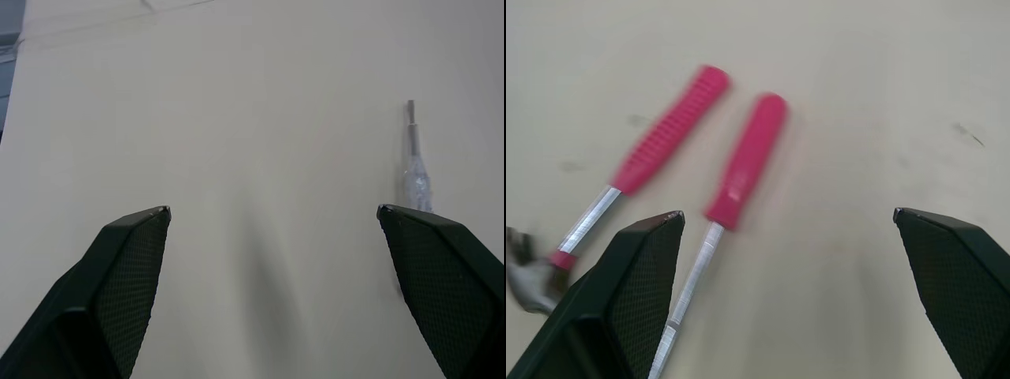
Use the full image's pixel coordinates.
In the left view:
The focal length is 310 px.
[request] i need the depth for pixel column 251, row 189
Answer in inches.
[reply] 7.8 in.
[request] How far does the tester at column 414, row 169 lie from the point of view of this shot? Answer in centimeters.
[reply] 18.9 cm.
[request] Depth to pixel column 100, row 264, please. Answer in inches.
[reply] 2.4 in.
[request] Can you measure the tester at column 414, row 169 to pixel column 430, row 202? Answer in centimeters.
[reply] 2.2 cm.
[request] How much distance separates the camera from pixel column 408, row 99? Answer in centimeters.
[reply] 21.3 cm.
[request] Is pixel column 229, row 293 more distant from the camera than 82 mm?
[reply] Yes.
